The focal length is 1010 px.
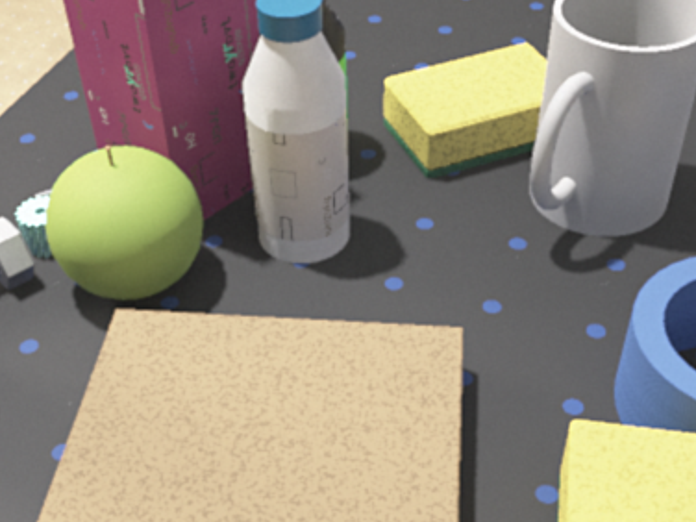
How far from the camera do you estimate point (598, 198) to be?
1.788ft

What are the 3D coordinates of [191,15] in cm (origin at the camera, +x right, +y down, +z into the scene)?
(-7.7, -11.9, 50.5)

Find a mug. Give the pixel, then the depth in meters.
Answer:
(617, 102), 0.507 meters

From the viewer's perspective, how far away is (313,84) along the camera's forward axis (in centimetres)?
48.5

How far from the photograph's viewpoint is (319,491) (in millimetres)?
402

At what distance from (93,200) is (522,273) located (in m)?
0.223

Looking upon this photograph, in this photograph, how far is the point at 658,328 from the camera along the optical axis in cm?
43.8

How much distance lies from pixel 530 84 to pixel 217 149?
0.629 ft

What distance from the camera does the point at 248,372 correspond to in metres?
0.452

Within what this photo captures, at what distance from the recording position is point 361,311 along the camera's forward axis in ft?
1.703

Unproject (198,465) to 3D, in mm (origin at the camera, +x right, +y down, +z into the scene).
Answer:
(-62, 85, 413)

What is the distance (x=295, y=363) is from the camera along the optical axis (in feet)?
1.494

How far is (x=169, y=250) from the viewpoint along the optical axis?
495 millimetres
